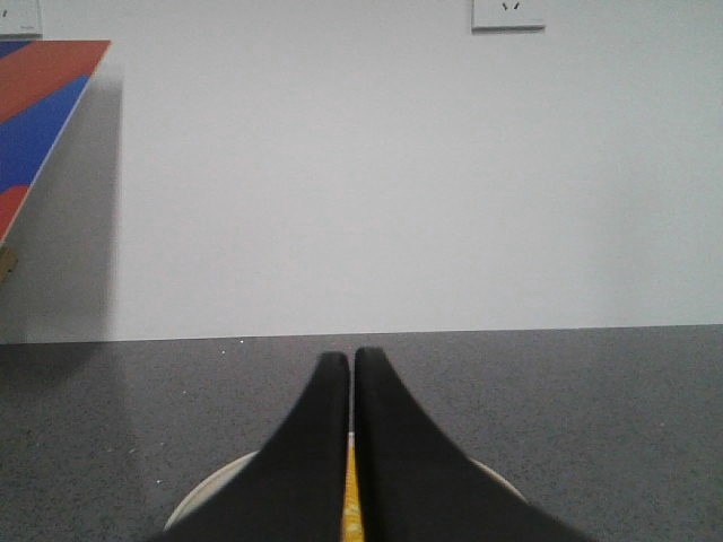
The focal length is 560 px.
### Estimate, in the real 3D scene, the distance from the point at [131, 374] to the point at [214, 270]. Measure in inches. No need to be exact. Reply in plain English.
Close to 6 inches.

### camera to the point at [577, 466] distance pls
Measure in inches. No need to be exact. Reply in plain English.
Approximately 16 inches.

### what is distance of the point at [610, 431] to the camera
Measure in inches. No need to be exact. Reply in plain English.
18 inches.

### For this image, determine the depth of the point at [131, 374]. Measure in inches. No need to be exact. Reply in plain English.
I'd say 23 inches.

